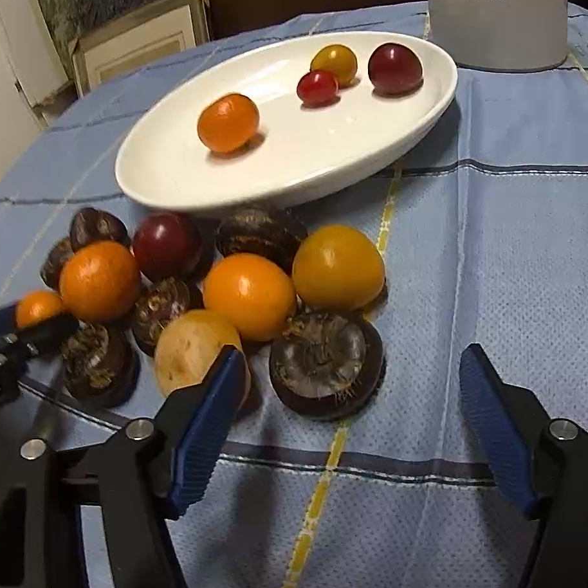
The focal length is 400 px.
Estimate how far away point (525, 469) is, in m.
0.07
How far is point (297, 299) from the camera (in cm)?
16.8
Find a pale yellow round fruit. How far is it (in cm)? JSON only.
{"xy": [188, 347], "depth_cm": 12.6}
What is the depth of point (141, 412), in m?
0.15
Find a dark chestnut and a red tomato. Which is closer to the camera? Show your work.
Dark chestnut: at (327, 356), depth ≈ 13.4 cm
Red tomato: at (317, 89), depth ≈ 28.1 cm
Compare the depths: 13.4 < 28.1
Answer: dark chestnut
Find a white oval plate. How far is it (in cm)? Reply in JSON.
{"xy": [313, 152], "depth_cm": 25.1}
